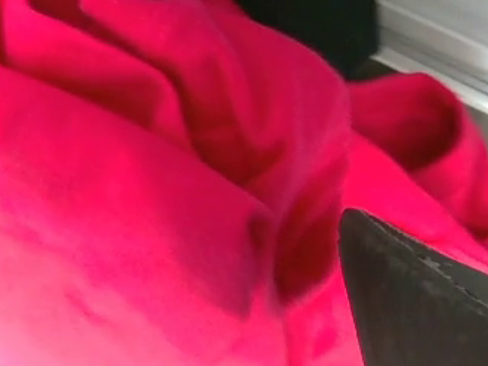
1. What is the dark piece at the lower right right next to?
Bright pinkish-red cloth
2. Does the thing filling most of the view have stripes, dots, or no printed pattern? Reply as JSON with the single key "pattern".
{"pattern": "none"}
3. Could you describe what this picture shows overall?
A close-up of bright pinkish-red cloth, bunched up in soft folds, fills most of the view. A dark piece with a worn edge, likely a gripper finger, comes in at the lower right. Behind the cloth at the top are a black object and a pale grey, ridged edge.
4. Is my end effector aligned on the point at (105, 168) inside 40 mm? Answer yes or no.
yes
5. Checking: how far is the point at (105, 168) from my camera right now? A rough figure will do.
In this image, the depth of the point at (105, 168) is roughly 147 mm.
